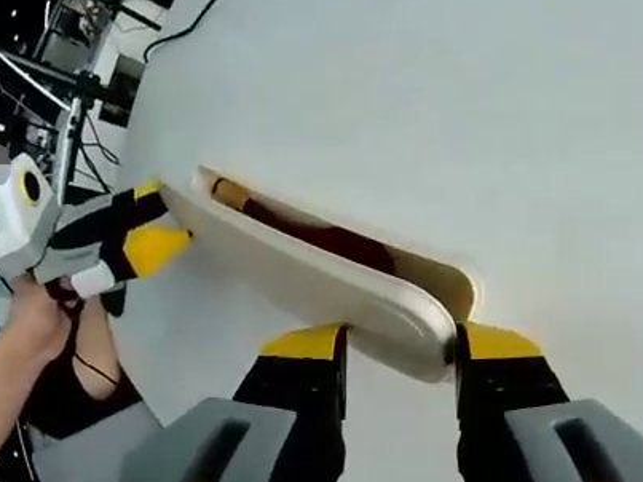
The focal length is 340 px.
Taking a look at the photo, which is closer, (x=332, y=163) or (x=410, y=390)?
(x=410, y=390)

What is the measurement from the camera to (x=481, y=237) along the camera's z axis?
0.474ft

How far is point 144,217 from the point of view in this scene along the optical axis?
0.860 ft

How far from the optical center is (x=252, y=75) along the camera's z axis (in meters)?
0.274

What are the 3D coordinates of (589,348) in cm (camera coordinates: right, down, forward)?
(11.1, 5.5, 10.9)

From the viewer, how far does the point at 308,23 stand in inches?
9.20

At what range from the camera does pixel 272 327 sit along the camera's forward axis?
234mm

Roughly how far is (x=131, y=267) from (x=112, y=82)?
2134 millimetres

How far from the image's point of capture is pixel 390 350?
120 millimetres

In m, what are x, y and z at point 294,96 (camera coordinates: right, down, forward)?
(-0.023, -0.105, 0.233)

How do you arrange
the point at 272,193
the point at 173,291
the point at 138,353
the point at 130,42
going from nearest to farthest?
the point at 272,193 < the point at 173,291 < the point at 138,353 < the point at 130,42

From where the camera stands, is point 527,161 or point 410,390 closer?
point 527,161

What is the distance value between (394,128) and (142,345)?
443mm

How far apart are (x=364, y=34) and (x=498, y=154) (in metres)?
0.127

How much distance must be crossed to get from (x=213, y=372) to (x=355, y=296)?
228mm

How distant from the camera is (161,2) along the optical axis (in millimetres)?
1715

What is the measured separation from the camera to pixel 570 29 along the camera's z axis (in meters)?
0.110

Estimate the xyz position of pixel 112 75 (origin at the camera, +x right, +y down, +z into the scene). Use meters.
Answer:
(-1.343, -0.886, 1.597)

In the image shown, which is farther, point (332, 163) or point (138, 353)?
point (138, 353)

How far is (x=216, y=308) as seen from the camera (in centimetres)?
28.3

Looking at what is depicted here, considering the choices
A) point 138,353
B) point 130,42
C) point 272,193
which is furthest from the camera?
point 130,42

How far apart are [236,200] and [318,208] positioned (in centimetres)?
7.9
